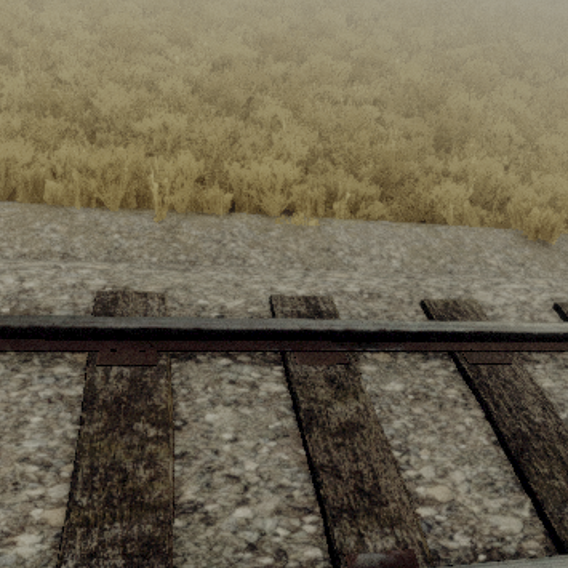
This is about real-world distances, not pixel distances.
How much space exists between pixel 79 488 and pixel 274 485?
966 millimetres

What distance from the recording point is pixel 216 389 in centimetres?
310

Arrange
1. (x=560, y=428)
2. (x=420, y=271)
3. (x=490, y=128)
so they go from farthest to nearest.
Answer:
1. (x=490, y=128)
2. (x=420, y=271)
3. (x=560, y=428)

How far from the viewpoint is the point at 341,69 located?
385 inches

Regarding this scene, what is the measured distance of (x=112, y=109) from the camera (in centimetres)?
684

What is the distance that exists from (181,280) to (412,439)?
6.34 ft

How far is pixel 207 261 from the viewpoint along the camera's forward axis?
428cm

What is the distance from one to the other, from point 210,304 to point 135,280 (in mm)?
591

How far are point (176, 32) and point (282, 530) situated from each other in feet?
32.9

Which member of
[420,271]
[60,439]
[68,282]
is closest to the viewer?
[60,439]

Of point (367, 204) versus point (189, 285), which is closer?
point (189, 285)

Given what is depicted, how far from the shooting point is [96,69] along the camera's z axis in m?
7.63

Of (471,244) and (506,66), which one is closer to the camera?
(471,244)

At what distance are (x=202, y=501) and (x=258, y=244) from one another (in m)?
2.50

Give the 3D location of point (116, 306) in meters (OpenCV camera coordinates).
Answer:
(-1.13, 0.15, 3.39)

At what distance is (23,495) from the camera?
7.92 feet

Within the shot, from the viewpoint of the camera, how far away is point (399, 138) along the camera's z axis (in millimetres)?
7939

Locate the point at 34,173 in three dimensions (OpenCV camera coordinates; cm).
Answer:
(-252, -112, 501)

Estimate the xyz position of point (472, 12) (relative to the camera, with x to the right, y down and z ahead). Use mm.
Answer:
(6136, -8913, 16728)

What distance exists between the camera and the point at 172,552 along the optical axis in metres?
2.31

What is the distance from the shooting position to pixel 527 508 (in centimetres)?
290

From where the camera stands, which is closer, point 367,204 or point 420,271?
point 420,271

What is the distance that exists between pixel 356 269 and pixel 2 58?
701cm
